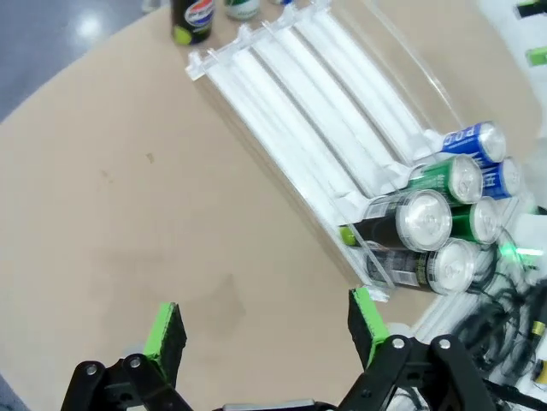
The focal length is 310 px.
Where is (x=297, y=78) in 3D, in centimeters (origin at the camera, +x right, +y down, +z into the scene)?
(3.2, -17.1, 38.2)

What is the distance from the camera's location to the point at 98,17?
1176mm

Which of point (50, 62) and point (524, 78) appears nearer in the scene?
point (524, 78)

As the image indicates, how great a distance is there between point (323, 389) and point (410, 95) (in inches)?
17.69

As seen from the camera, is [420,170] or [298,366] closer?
[420,170]

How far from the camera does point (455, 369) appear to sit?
0.077m

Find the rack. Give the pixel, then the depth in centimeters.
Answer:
(325, 111), 38.6 centimeters

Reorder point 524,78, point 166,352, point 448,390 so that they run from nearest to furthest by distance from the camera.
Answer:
point 448,390
point 166,352
point 524,78

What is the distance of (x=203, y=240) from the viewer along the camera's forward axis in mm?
346

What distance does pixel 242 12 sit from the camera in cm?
36.3

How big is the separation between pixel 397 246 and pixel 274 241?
14.8 centimetres

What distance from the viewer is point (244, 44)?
1.200 ft

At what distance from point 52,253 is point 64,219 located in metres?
0.045

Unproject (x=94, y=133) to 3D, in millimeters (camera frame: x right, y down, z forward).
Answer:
(-215, -92, 326)

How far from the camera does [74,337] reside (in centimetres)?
29.8

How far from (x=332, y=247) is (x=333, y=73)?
9.35 inches

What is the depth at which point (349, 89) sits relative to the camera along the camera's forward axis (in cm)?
40.0

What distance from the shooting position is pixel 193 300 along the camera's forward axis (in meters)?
0.337
